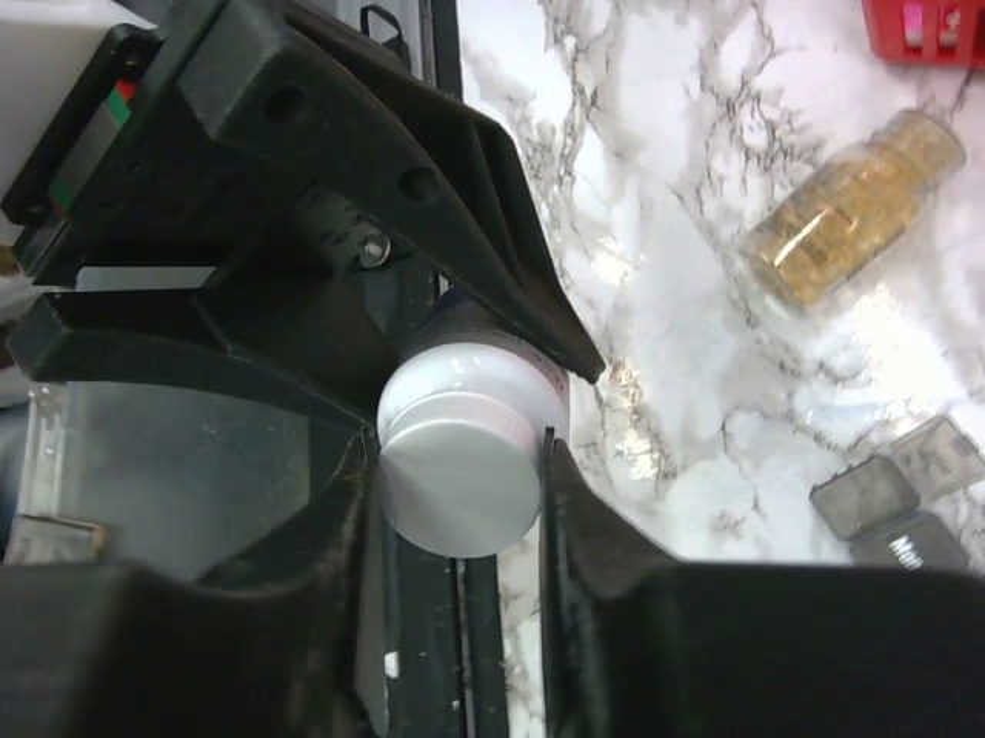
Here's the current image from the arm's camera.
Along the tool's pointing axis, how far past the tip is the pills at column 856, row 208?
That'd be 15.0 centimetres.
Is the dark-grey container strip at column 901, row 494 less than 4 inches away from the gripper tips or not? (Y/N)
N.
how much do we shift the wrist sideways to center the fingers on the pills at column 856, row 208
17.1 centimetres right or so.
